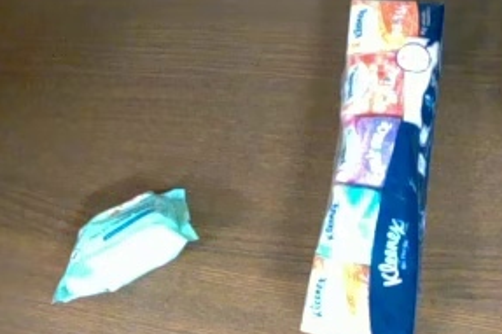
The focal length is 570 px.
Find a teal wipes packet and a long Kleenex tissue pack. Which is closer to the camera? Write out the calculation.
Teal wipes packet: at (137, 235), depth ≈ 45.0 cm
Long Kleenex tissue pack: at (362, 291), depth ≈ 38.2 cm
Compare the depths: 38.2 < 45.0
Answer: long Kleenex tissue pack
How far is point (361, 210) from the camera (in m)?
0.40
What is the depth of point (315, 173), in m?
0.48
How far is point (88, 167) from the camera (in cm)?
54.6
